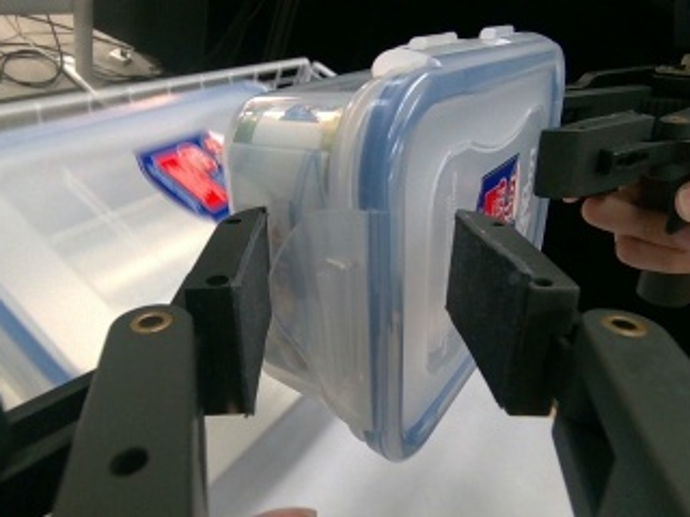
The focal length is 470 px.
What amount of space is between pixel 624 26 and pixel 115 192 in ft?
3.668

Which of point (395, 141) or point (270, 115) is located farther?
point (270, 115)

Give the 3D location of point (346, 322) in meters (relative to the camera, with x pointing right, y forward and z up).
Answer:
(0.000, 0.120, -0.016)

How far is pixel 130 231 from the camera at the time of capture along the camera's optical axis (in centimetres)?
16.8

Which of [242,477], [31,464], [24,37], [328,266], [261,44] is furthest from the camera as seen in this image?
[24,37]

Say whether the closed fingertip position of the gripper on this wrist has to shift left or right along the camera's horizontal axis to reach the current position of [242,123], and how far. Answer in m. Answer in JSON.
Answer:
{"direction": "left", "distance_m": 0.034}

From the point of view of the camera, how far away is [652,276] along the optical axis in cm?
24.6

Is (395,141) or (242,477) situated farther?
(242,477)

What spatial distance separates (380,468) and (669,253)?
0.309 meters

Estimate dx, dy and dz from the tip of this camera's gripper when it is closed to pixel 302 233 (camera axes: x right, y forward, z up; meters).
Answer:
(-0.017, 0.005, 0.014)

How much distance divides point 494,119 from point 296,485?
1.157 ft

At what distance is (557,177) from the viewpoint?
16.2 centimetres

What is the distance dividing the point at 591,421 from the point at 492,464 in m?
0.461

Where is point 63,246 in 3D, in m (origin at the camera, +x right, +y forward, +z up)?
(-0.094, 0.153, 0.004)

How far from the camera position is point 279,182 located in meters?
0.119

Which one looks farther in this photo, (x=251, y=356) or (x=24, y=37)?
(x=24, y=37)

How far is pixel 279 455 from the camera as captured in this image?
0.405 m

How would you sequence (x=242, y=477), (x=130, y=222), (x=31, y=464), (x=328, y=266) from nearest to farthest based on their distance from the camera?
(x=31, y=464) → (x=328, y=266) → (x=130, y=222) → (x=242, y=477)

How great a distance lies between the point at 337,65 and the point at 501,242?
1.435 metres

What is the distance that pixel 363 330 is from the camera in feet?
0.385

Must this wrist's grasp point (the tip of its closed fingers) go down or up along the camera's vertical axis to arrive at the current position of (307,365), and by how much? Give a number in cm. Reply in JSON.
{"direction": "down", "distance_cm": 2.4}

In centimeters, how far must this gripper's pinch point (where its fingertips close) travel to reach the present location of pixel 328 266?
1.2

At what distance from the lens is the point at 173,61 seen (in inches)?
69.52

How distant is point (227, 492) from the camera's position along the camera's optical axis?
0.370 m

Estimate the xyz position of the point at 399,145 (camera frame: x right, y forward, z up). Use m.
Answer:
(0.012, 0.100, 0.024)

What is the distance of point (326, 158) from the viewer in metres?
0.104

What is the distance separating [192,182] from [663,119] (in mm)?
177
